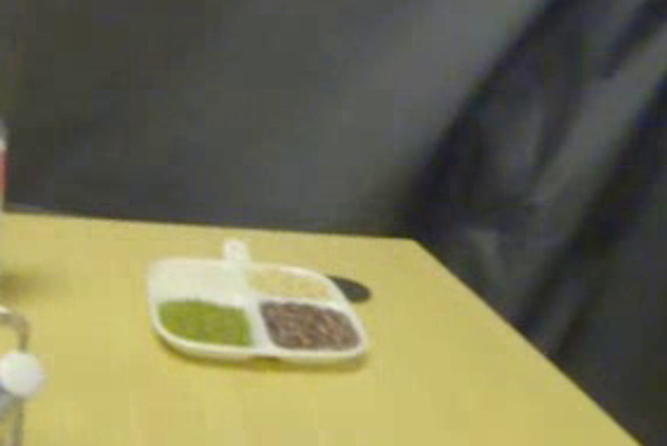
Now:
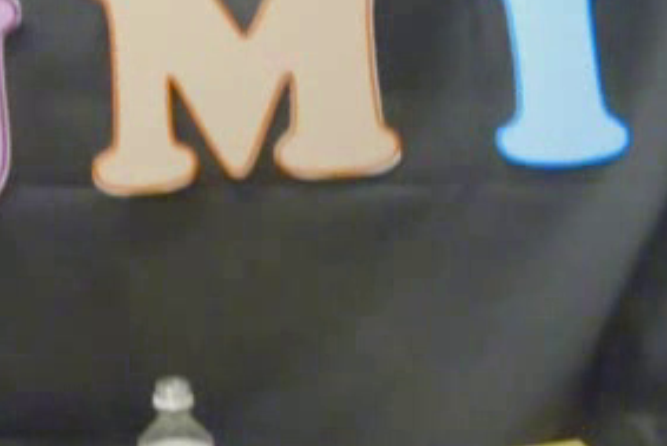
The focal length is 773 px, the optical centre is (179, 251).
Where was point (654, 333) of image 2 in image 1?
[506, 145]
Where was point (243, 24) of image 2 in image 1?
out of view
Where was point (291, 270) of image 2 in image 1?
[123, 9]
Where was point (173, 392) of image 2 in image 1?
out of view
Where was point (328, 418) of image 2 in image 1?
[142, 178]
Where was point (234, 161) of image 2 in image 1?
out of view
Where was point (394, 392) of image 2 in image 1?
[217, 157]
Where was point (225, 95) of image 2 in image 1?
out of view
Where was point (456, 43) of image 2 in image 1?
out of view
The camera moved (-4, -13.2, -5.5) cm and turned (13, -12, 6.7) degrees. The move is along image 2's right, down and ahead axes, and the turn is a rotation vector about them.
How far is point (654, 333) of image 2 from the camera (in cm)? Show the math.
Same point in image 1: (506, 145)
Lens distortion: too large to triangulate
Depth ≈ 85.3 cm
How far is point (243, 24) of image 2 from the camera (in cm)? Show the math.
Same point in image 1: out of view, so can't triangulate
Depth ≈ 84.4 cm
